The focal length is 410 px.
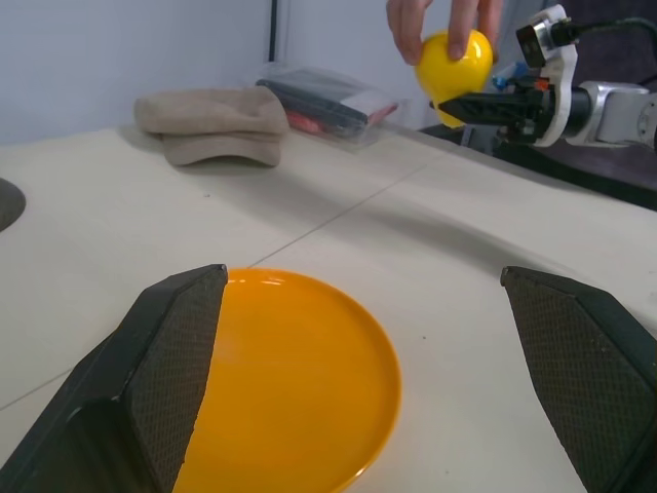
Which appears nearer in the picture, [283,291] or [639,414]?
[639,414]

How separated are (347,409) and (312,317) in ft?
0.286

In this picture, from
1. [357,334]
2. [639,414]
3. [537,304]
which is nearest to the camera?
[639,414]

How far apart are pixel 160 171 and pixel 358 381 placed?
38.8 centimetres

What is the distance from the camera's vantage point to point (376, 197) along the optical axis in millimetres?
554

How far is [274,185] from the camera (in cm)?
54.0

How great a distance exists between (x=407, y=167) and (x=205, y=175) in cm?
31.9

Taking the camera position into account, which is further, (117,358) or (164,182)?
(164,182)

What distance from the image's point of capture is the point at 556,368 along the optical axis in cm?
7.9

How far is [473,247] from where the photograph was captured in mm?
481

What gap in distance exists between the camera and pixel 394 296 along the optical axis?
1.256ft

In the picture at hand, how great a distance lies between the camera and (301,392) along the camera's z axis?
0.907 feet

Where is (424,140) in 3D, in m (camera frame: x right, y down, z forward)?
(0.191, -0.214, 0.808)

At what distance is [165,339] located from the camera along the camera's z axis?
0.068m

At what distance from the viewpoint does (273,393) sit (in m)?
0.273

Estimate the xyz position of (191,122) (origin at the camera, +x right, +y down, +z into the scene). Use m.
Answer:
(-0.189, -0.172, 0.557)

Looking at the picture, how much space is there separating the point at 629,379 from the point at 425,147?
75.5 cm

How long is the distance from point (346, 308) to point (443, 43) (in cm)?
25.7

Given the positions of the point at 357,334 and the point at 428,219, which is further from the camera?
the point at 428,219

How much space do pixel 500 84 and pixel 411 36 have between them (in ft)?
0.318

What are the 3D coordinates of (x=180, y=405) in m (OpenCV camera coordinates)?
(-0.027, 0.029, 0.073)

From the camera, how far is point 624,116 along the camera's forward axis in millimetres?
371

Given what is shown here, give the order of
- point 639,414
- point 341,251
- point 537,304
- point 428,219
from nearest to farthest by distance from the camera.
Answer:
1. point 639,414
2. point 537,304
3. point 341,251
4. point 428,219
